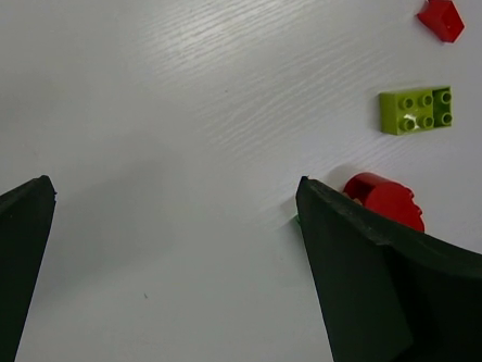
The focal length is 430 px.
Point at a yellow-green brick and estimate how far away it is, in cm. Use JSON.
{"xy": [416, 109], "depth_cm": 31.5}
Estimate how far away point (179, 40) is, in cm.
29.4
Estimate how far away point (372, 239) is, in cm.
9.0
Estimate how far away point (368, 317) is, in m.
0.092
